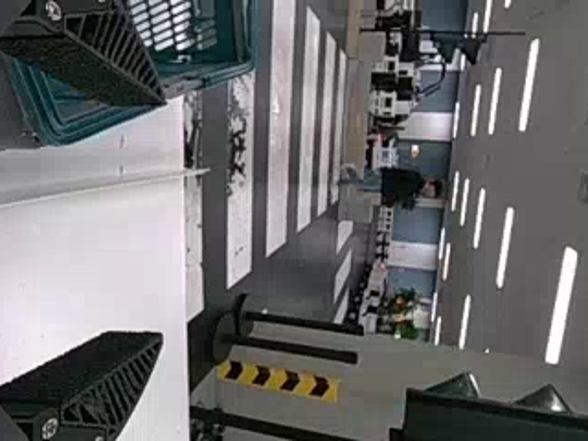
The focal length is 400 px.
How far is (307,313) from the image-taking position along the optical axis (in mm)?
5149

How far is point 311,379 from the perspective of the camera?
2.468 metres

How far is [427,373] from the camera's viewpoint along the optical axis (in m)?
2.582

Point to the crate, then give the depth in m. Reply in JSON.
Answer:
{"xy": [199, 83], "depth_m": 0.349}

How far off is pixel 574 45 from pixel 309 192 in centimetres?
325.9

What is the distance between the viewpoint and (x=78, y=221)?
17.16 inches

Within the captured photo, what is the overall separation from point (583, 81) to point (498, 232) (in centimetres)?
320.2

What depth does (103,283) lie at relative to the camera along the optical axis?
19.03 inches

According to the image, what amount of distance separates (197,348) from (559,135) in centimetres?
434.0

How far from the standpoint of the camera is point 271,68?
9.945 ft

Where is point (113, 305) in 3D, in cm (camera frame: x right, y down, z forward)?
(-22.3, 10.6, 50.1)

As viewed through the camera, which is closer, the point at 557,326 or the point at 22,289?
the point at 22,289

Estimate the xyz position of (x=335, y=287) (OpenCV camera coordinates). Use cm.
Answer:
(75.8, 122.0, 723.2)

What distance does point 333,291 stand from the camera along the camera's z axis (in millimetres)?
6956

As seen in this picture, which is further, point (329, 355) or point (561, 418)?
point (329, 355)

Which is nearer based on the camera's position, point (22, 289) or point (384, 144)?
point (22, 289)

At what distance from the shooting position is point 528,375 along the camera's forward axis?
8.445 feet

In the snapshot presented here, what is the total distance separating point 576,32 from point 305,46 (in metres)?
2.901
